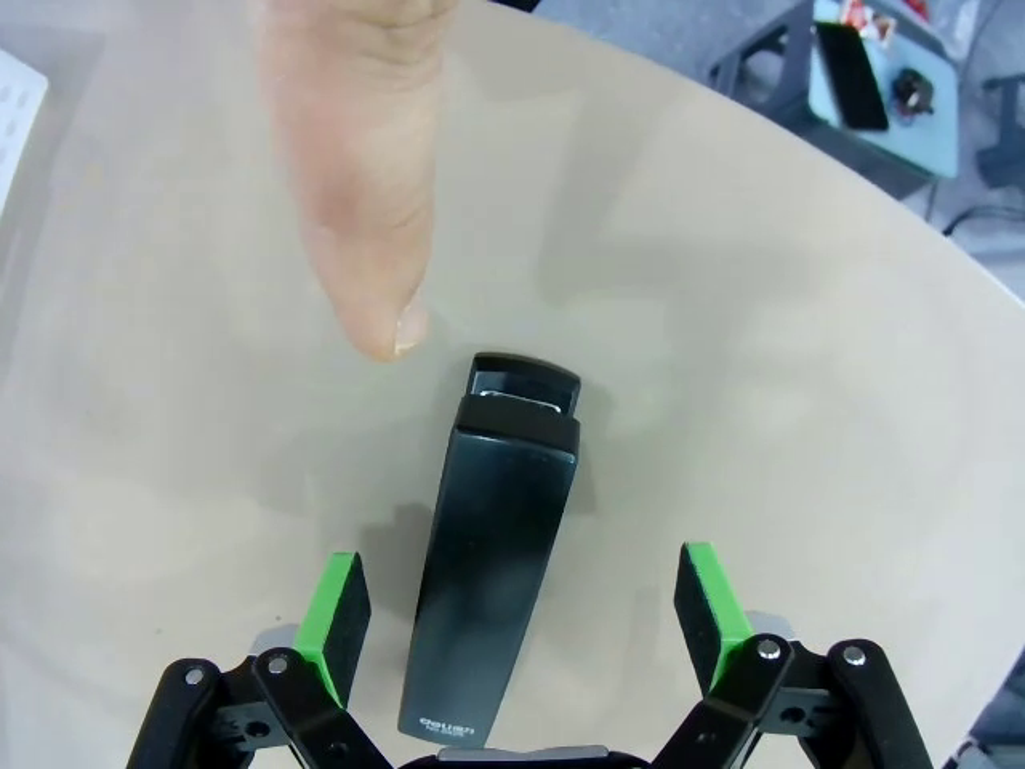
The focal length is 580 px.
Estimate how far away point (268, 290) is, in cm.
17.0
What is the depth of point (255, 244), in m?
0.168
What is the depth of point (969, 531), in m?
0.180
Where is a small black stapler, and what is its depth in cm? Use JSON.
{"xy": [497, 545], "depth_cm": 12.5}
